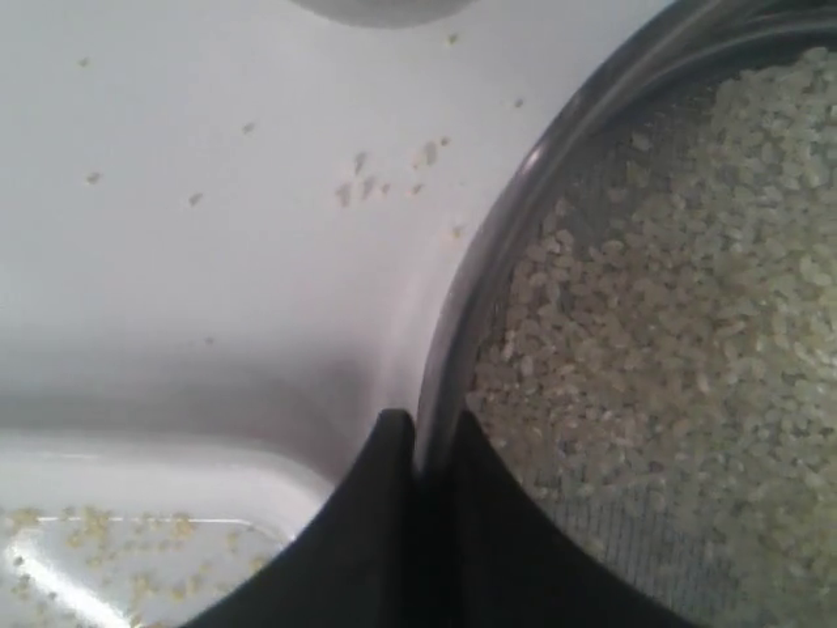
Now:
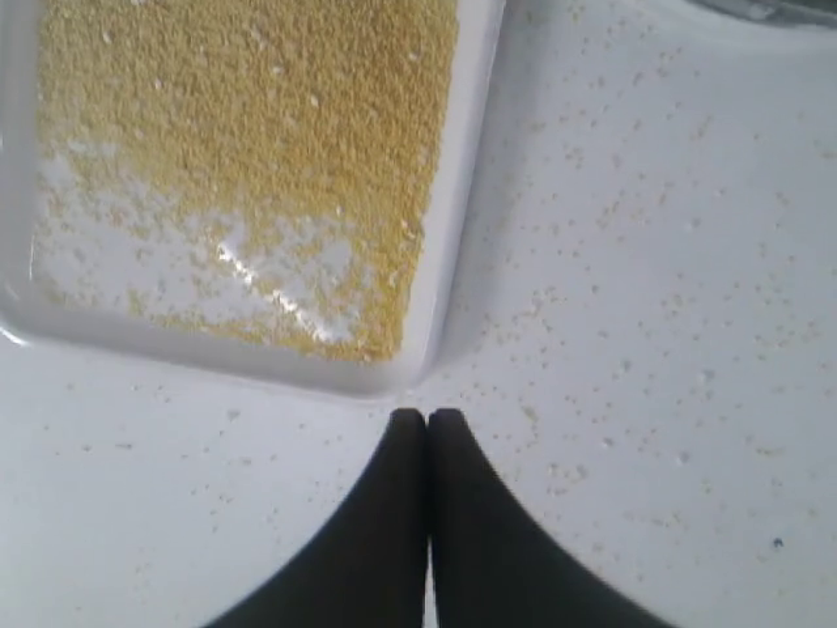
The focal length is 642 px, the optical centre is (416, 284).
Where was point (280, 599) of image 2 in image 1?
on the gripper
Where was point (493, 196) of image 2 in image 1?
out of view
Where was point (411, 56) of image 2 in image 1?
out of view
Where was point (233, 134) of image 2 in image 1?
out of view
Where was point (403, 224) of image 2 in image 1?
out of view
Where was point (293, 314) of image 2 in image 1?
out of view
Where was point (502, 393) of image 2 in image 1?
out of view
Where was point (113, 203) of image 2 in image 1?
out of view
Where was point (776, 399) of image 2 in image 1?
out of view
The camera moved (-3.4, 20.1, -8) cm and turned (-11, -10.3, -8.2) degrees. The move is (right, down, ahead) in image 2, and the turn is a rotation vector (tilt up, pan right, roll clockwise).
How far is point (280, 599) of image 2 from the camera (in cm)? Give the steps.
In image 1: it moves with the camera, so can't triangulate
Depth ~ 6.3 cm
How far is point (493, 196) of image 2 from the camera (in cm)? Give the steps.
In image 1: out of view, so can't triangulate
Depth ~ 25.8 cm
